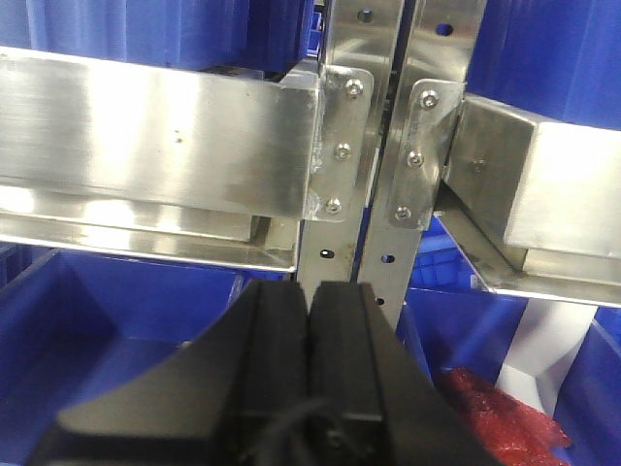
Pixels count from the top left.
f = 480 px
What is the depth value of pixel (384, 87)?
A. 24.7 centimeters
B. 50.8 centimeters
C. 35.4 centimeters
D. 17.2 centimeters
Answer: C. 35.4 centimeters
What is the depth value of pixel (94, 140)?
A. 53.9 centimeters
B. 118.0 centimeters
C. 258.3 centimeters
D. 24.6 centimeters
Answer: D. 24.6 centimeters
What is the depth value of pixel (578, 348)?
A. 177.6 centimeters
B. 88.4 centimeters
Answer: B. 88.4 centimeters
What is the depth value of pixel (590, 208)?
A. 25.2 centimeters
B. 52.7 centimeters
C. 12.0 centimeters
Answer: A. 25.2 centimeters
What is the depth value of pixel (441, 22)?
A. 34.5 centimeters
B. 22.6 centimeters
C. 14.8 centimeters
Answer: A. 34.5 centimeters
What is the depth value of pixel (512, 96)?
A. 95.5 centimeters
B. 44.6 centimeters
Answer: B. 44.6 centimeters
